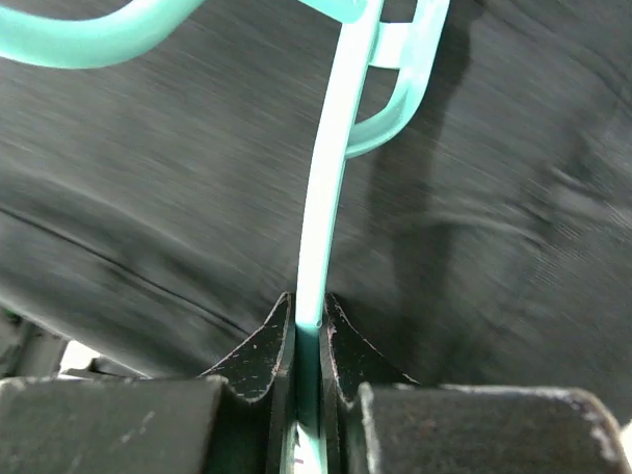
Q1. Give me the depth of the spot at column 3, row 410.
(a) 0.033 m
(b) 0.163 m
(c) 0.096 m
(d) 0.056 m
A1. a

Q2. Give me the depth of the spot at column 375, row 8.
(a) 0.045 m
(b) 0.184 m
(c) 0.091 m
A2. c

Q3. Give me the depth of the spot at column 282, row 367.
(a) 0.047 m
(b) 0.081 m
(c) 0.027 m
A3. b

